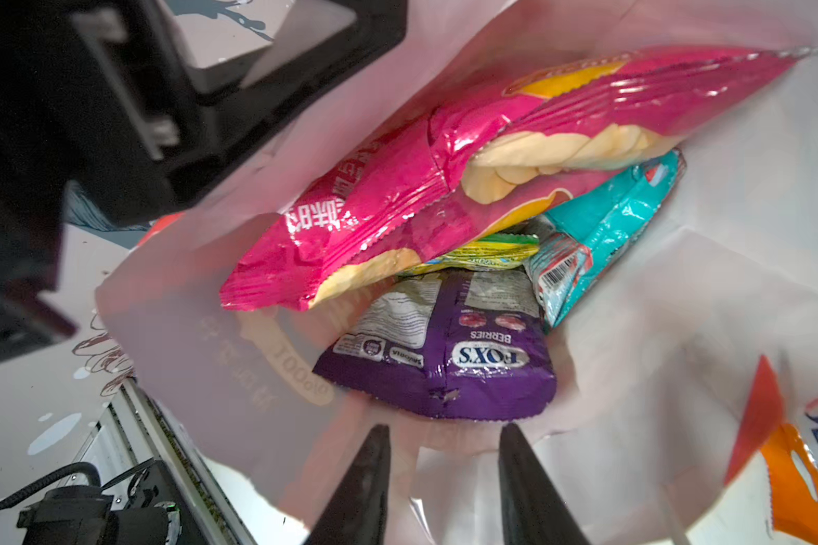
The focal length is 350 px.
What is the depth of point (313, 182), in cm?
14.1
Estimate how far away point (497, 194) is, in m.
0.147
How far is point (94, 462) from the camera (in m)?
0.535
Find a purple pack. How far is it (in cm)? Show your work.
Pixel: (443, 350)
Endpoints: (331, 346), (545, 344)
Size in pixels = √((545 - 331)² + (346 - 344)²) = 214 px
True size ≈ 11.4 cm
Depth = focal length × true size / size in pixels = 350 × 11.4 / 214 = 18.6 cm
